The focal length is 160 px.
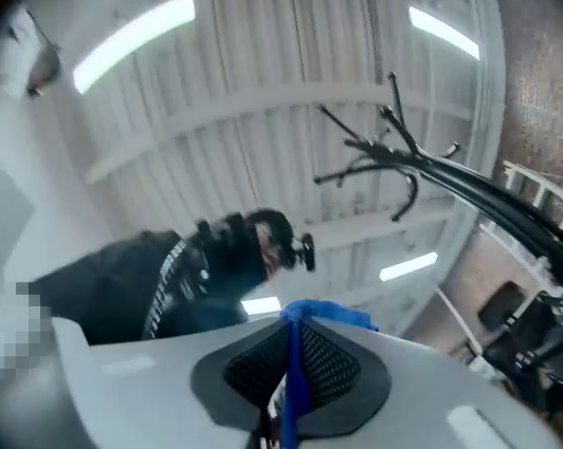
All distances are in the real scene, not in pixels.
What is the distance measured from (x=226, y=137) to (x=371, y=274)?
3515 mm

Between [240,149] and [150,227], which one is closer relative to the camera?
[240,149]

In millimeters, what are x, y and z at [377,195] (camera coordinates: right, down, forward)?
(1379, -438, 2072)

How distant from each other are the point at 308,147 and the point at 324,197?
2.173 feet

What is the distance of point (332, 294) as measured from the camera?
3.212 m

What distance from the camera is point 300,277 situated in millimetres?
2803

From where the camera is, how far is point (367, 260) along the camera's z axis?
2745 mm

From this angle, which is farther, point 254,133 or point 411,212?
point 411,212

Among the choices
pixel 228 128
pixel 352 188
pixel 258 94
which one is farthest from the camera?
pixel 352 188

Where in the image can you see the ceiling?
(274, 77)

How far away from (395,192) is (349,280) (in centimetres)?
195.5

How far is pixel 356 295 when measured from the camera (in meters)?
3.109

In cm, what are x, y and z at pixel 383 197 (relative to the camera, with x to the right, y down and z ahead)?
(150.3, -43.4, 208.7)

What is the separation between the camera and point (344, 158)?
1788mm

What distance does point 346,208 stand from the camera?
7.029 feet

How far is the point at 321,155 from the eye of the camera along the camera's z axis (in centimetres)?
176.2

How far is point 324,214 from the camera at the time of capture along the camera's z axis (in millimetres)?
2174

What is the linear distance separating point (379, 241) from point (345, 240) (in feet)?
3.463
